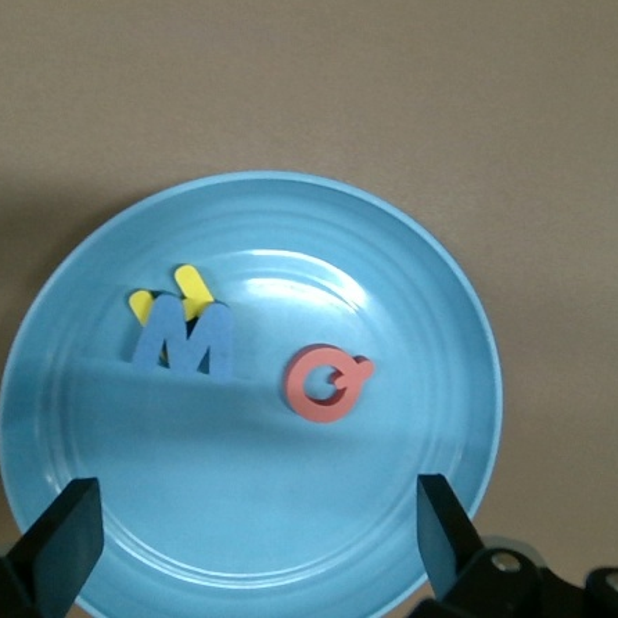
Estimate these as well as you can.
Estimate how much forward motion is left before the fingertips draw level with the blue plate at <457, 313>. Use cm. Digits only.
6
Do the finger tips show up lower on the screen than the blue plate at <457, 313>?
yes
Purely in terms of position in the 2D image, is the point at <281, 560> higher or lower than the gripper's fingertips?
lower
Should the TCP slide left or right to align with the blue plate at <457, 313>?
right
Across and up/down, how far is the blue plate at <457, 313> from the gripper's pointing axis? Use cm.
right by 8 and up by 4
